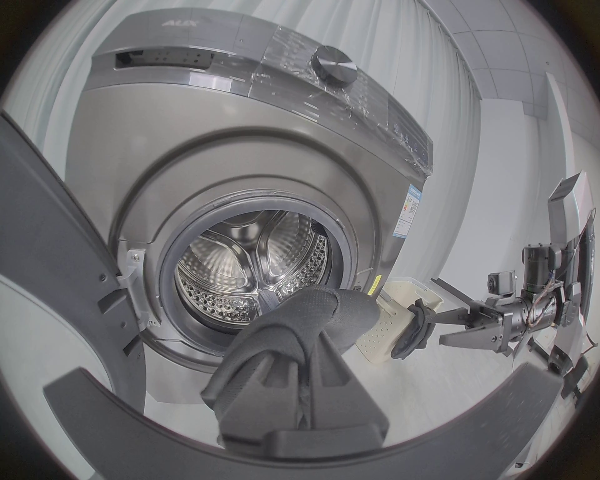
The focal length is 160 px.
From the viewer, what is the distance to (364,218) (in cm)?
26.2

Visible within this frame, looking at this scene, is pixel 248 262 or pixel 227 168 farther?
pixel 248 262

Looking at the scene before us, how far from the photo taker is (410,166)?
0.251 meters

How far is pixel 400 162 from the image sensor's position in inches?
9.35

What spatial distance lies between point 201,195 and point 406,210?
14.03 inches

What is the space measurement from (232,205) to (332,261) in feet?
0.693

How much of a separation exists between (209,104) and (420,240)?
162.5cm

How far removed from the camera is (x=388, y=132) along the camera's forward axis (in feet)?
0.644

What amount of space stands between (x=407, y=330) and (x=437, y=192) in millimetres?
1226

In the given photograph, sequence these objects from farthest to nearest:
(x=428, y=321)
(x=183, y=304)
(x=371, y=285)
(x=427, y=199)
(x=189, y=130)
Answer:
(x=427, y=199), (x=428, y=321), (x=371, y=285), (x=183, y=304), (x=189, y=130)

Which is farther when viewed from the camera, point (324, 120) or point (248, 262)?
point (248, 262)

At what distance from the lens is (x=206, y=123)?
0.123 meters

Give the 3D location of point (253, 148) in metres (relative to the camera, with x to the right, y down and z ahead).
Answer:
(-0.051, -0.099, 0.160)

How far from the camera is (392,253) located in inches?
13.08

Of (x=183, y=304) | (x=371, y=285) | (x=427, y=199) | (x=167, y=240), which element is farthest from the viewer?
(x=427, y=199)

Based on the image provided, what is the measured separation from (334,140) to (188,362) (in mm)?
445

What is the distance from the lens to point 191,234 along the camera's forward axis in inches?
6.35

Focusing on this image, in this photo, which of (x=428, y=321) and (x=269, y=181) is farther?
(x=428, y=321)

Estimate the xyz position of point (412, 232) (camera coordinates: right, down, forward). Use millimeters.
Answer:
(901, -59, 1135)

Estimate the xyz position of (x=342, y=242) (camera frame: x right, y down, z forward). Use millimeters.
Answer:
(68, 6, 259)

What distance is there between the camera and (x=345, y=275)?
0.297m

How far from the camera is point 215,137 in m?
0.136

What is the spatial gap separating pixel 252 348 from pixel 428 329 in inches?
30.59
